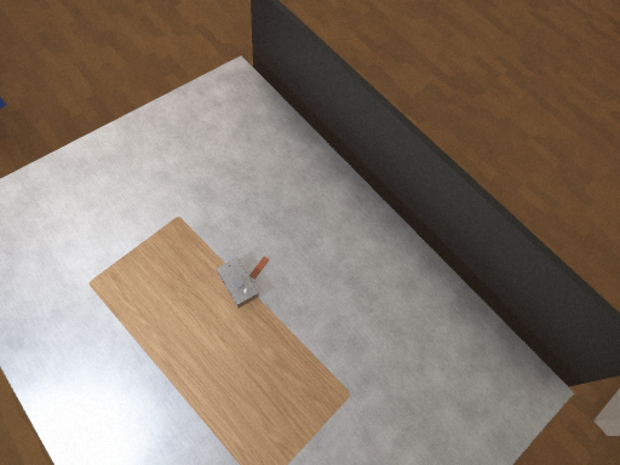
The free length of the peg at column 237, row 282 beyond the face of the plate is 0.010 m.
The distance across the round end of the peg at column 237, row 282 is 0.026 m.
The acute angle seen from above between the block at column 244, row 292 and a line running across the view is 58 deg.
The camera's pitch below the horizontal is 64 deg.
